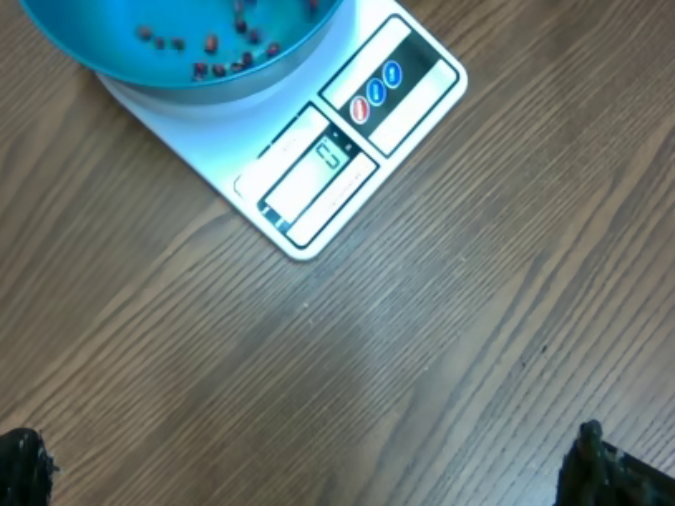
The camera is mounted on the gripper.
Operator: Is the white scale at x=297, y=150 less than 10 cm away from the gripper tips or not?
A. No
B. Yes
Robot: A
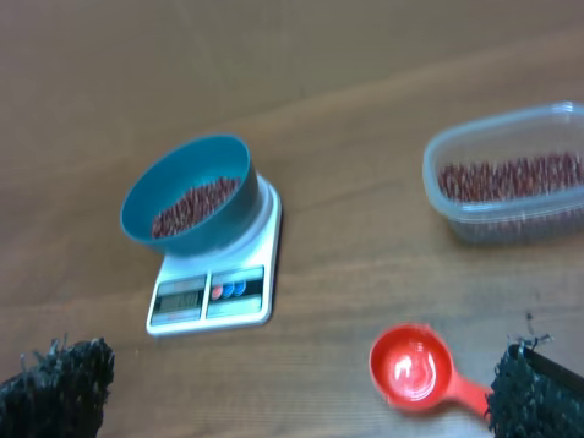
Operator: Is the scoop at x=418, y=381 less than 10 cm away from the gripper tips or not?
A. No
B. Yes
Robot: A
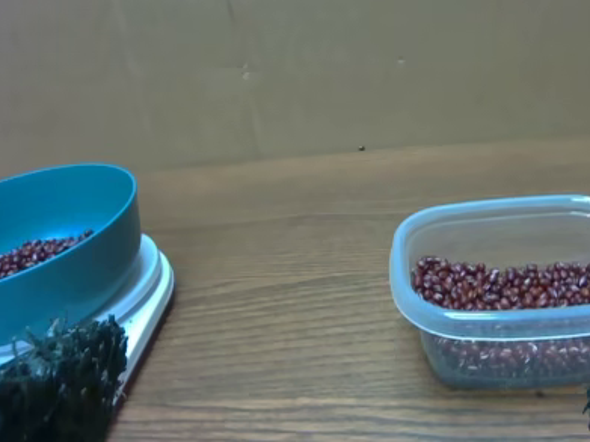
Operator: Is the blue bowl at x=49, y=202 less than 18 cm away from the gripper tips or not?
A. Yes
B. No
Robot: B
